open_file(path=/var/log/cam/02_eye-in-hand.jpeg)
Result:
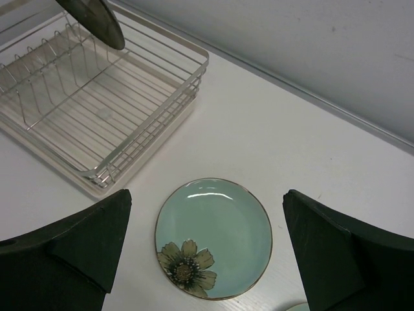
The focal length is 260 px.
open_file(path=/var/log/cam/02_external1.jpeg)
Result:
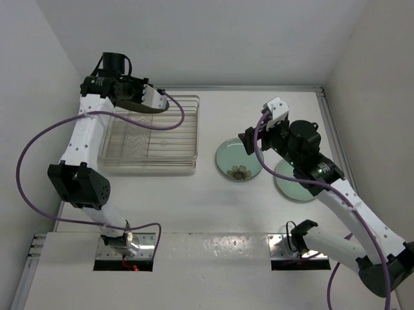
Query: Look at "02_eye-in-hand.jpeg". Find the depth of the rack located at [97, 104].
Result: 53.7 centimeters
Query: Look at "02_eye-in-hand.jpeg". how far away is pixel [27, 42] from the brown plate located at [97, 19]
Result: 28.6 centimeters
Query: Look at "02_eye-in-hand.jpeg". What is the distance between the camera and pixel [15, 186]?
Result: 45.2 centimeters
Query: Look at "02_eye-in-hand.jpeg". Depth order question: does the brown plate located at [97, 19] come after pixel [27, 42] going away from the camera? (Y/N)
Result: N
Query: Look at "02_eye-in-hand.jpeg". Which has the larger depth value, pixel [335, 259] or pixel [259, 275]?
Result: pixel [259, 275]
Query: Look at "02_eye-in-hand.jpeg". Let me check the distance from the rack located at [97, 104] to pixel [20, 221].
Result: 26.2 centimeters
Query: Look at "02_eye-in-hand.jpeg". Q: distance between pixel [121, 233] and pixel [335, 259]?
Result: 10.0 centimeters
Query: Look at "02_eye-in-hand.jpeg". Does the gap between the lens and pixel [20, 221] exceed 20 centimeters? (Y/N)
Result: Y
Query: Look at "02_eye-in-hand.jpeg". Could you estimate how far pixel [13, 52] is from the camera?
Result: 53.4 centimeters
